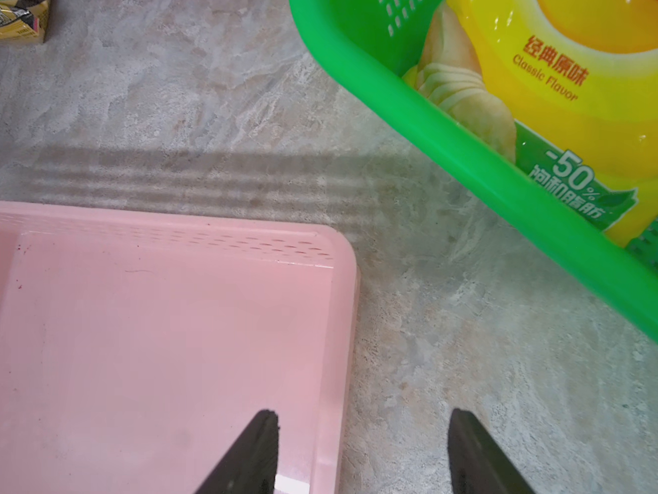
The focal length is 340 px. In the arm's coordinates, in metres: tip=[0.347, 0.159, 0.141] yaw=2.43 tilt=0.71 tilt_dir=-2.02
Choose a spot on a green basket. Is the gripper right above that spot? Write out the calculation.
Green basket: at (469, 150)
Going straight down, the gripper lands at: (410, 360)
Gap right in the image ≈ 0.034 m
Gap up in the image ≈ 0.085 m
Image right, in the arm's axes = (cos(yaw), sin(yaw)) = (cos(2.43), sin(2.43)) = (-0.757, 0.653)
Image up, in the arm's axes = (-sin(yaw), cos(yaw)) = (-0.653, -0.757)
Move = gap right × image right + gap up × image up = 0.034 × (-0.757, 0.653) + 0.085 × (-0.653, -0.757) = (-0.081, -0.042) m
New position = tip + move = (0.347, 0.159) + (-0.081, -0.042) = (0.266, 0.117) m
Distance to move = √((-0.081)² + (-0.042)²) = 0.091 m
Lined up (within 0.02 m)? 0.091 ≥ 0.02, so no
